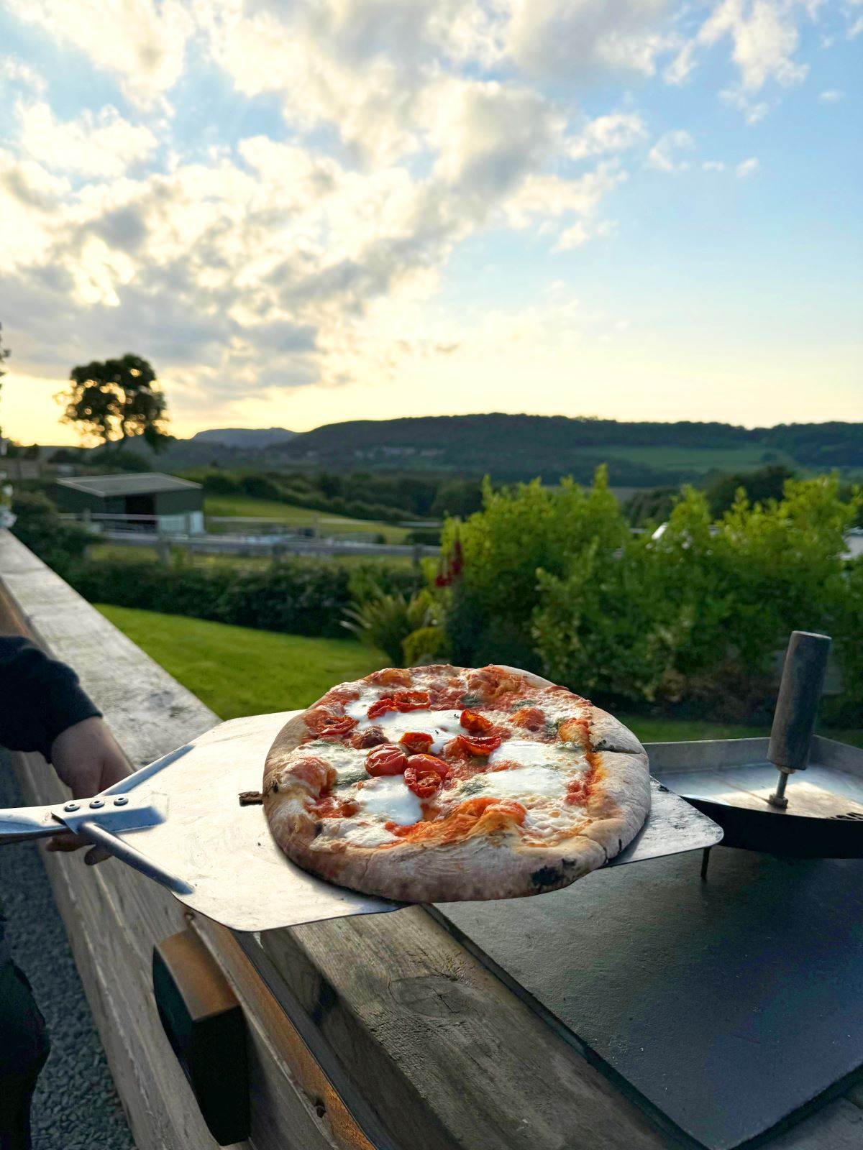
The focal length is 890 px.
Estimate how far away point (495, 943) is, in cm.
65.7
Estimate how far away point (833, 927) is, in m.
0.673
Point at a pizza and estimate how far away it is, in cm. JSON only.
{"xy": [454, 783], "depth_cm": 69.7}
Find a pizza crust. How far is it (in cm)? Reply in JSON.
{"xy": [471, 854], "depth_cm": 61.3}
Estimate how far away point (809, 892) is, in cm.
70.4
